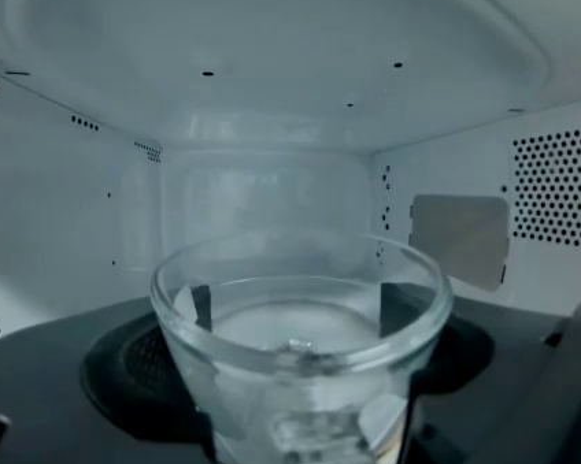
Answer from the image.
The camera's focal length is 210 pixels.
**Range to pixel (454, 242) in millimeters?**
approximately 158 millimetres

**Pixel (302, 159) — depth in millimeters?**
approximately 253 millimetres

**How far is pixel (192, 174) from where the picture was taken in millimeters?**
approximately 236 millimetres

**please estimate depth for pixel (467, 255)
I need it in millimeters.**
approximately 144 millimetres

